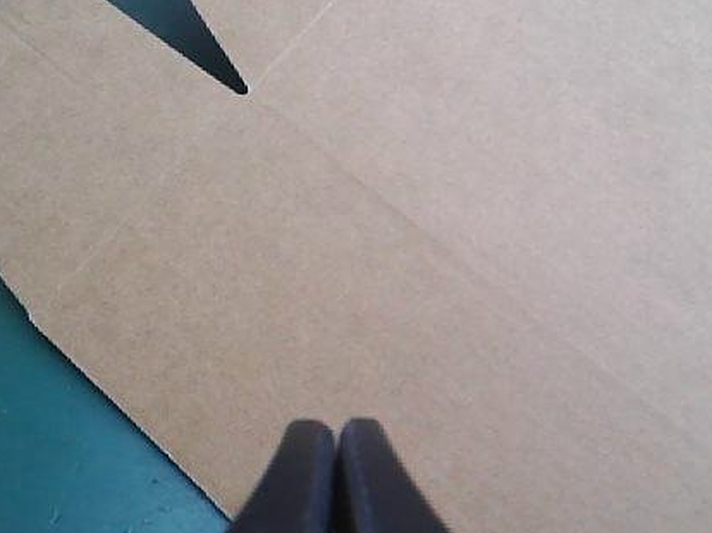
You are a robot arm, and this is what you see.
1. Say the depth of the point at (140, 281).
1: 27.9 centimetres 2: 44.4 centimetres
1
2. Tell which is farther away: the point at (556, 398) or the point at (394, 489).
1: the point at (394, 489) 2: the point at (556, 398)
2
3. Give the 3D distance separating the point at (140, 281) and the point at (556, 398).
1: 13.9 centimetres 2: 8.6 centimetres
1
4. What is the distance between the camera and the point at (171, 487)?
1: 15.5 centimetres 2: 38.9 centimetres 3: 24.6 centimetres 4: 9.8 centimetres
3
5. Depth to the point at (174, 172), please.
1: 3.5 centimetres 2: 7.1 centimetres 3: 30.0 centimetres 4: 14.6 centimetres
3
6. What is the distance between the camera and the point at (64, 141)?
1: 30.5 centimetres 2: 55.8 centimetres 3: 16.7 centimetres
1
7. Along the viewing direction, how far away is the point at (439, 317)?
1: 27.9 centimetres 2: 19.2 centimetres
1
